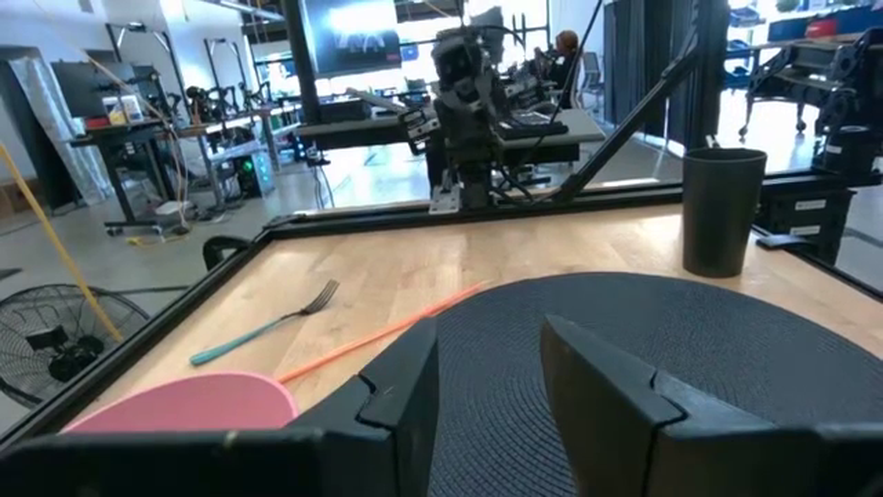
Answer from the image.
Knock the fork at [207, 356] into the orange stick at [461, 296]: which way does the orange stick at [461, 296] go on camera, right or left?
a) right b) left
a) right
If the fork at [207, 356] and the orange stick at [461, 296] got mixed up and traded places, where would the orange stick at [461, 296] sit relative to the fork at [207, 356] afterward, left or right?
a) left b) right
a) left
